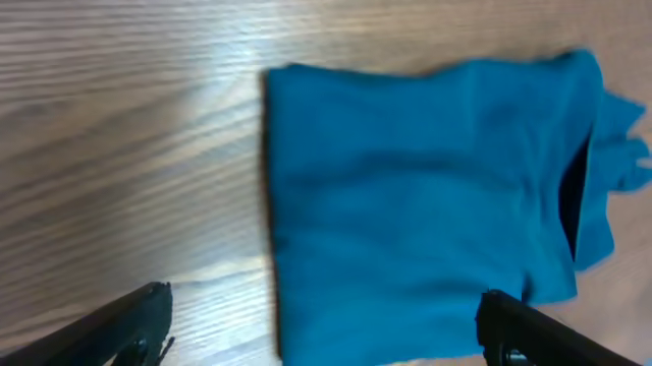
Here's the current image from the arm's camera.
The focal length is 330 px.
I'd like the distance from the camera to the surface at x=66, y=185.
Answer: 18.6 centimeters.
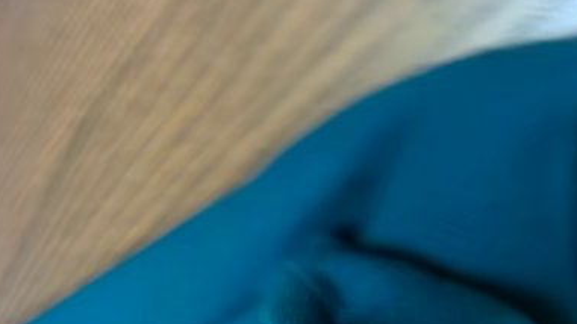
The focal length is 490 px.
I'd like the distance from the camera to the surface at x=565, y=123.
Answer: 9.9 centimeters.
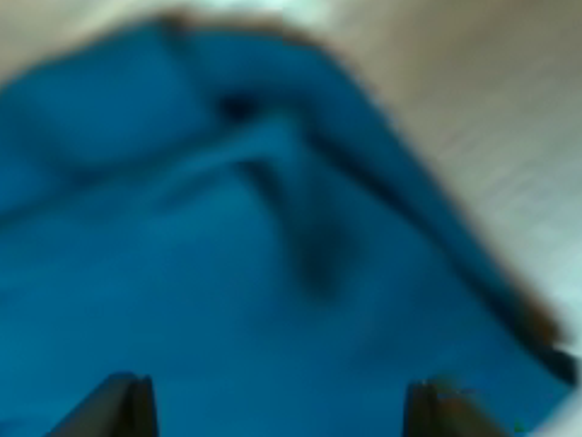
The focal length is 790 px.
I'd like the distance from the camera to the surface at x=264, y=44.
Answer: 20.9 centimeters.
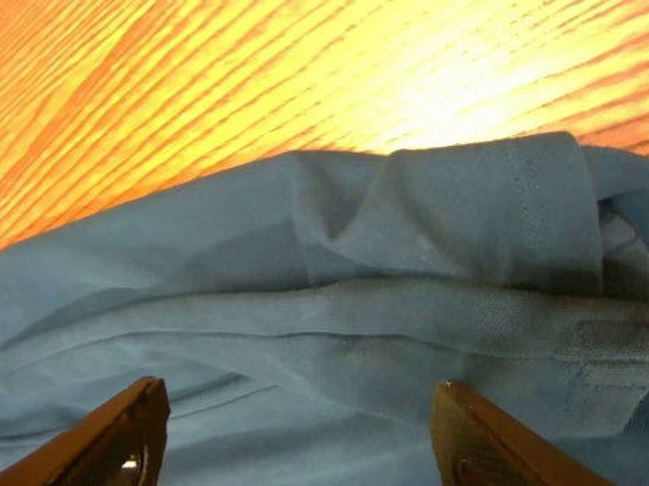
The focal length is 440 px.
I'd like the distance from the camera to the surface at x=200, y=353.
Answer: 22.0 centimeters.
